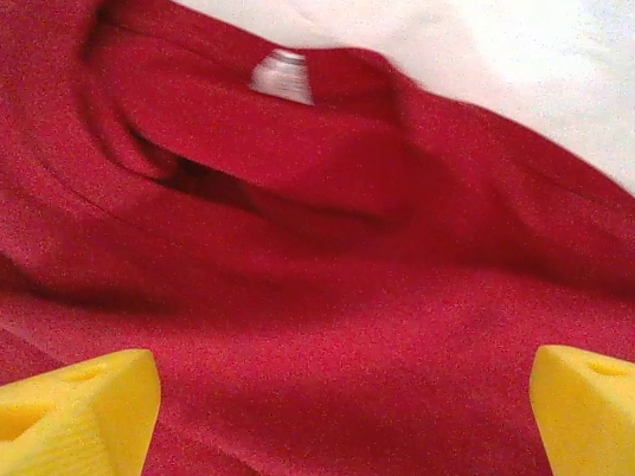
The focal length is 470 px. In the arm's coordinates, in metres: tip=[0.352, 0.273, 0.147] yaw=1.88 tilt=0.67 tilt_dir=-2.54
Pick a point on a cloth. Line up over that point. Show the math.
Cloth: pixel (353, 302)
Going straight down, the gripper lands at: (399, 323)
Offset right in the image ≈ -0.019 m
Offset up in the image ≈ 0.009 m
Image right, in the arm's axes = (cos(yaw), sin(yaw)) = (cos(1.88), sin(1.88)) = (-0.304, 0.953)
Image up, in the arm's axes = (-sin(yaw), cos(yaw)) = (-0.953, -0.304)
Move = offset right * image right + offset up * image up = -0.019 * (-0.304, 0.953) + 0.009 * (-0.953, -0.304) = (-0.003, -0.021) m
Goal = tip + move = (0.352, 0.273) + (-0.003, -0.021) = (0.349, 0.252) m
Length of the move = sqrt((-0.003)^2 + (-0.021)^2) = 0.021 m
Lined up to begin with (within 0.02 m)? 0.021 >= 0.02, so no
